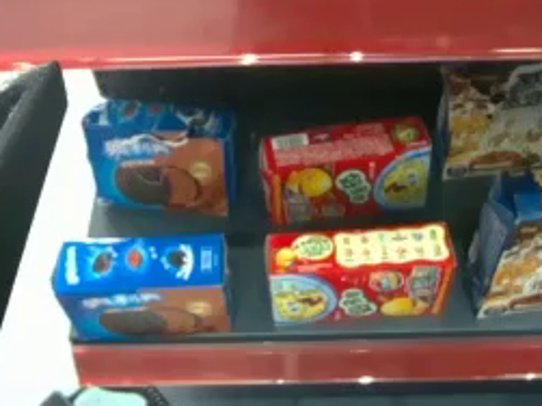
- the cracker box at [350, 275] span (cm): 13.8
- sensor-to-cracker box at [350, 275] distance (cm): 53.5
